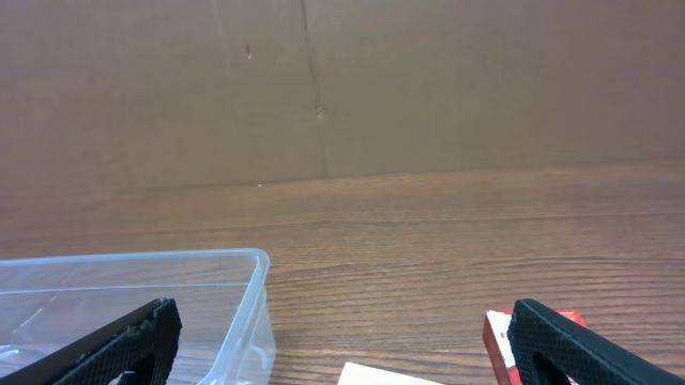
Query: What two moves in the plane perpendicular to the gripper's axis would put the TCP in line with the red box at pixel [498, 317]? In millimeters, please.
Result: In the gripper frame, pointing the fingers straight at the red box at pixel [498, 317] calls for a shift of 128 millimetres to the right and 139 millimetres down.
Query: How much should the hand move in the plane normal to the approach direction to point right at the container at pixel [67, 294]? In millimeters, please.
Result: Shift 254 millimetres to the left and 150 millimetres down.
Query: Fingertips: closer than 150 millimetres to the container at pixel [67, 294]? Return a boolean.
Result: False
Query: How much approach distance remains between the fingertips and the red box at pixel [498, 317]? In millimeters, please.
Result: Still 142 millimetres.
